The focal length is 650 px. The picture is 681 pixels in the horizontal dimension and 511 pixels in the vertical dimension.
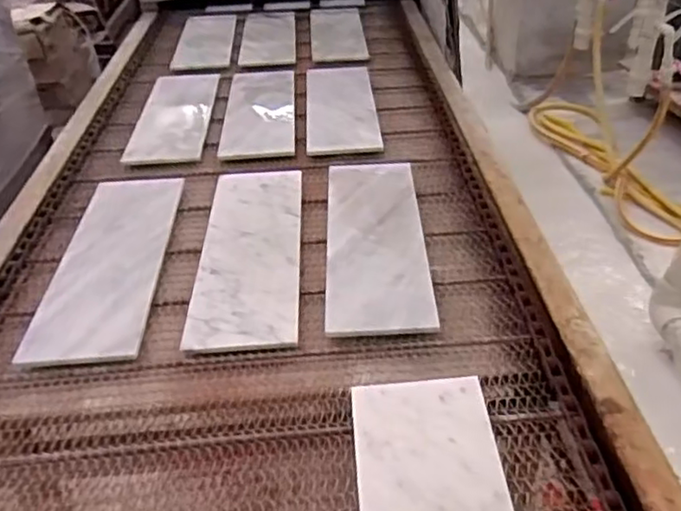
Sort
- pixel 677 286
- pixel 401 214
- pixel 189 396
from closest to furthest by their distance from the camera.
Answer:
pixel 189 396
pixel 401 214
pixel 677 286

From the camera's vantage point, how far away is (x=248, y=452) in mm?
762

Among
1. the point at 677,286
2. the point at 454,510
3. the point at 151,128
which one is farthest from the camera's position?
the point at 677,286

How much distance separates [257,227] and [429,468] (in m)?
0.578

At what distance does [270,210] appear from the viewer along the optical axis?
1.192m

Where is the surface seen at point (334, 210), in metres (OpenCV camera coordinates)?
(-0.010, -0.082, 1.166)

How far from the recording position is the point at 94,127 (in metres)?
1.612

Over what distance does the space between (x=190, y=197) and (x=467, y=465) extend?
797 mm

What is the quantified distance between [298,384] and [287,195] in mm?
493

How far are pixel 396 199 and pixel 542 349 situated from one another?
17.04 inches

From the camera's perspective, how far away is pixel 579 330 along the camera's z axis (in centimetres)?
88.1

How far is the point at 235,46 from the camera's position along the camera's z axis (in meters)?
2.120

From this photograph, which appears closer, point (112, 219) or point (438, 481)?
point (438, 481)

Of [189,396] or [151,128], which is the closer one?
[189,396]

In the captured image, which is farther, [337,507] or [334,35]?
[334,35]

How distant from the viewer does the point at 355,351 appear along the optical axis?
2.881 feet

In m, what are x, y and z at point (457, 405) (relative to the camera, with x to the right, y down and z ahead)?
(0.139, 0.178, 0.758)

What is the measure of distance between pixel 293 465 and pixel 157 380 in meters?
0.236

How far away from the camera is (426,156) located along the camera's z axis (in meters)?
1.381

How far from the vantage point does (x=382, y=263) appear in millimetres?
1010

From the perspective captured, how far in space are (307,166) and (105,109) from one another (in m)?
0.669

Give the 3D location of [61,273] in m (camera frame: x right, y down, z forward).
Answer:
(-0.445, 0.028, 1.060)

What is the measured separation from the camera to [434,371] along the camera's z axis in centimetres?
85.2
